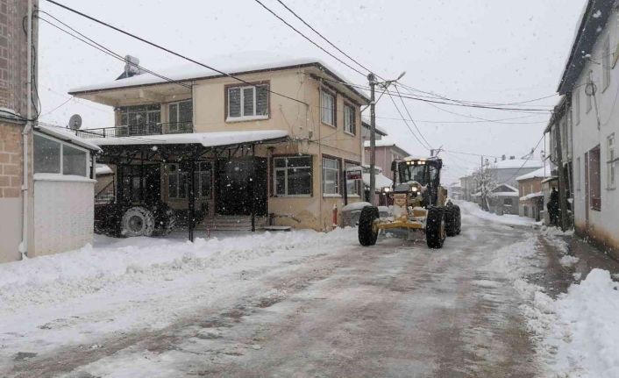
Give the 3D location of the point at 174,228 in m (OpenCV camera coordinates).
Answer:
(-5.82, 1.69, 19.45)

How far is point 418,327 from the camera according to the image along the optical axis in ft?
17.7

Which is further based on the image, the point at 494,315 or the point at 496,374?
the point at 494,315

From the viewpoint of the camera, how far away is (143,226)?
54.1ft

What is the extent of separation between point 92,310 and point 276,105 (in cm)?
1385

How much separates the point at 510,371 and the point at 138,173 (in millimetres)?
20964

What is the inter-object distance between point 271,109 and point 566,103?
13465 millimetres

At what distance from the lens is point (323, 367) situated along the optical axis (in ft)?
13.5

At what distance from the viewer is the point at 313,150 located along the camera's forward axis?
1927cm

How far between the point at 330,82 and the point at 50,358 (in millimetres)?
18055

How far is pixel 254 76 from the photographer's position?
63.1ft

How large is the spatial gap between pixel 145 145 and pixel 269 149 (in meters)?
5.41

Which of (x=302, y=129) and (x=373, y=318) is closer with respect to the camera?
(x=373, y=318)

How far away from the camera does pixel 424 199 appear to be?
15133 mm

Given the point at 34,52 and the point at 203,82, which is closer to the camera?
the point at 34,52

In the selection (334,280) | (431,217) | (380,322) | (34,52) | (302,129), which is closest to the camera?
(380,322)

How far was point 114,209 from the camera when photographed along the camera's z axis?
1697 cm

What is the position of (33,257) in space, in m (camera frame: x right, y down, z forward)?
(-6.14, 1.52, 10.08)

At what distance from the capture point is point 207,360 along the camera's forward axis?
4.23m

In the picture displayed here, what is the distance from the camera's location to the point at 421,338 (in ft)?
16.4

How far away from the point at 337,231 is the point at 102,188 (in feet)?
44.8

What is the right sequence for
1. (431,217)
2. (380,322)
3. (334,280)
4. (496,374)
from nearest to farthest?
(496,374) < (380,322) < (334,280) < (431,217)

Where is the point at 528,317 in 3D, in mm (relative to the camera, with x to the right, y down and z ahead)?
(2804, 1652, 5805)
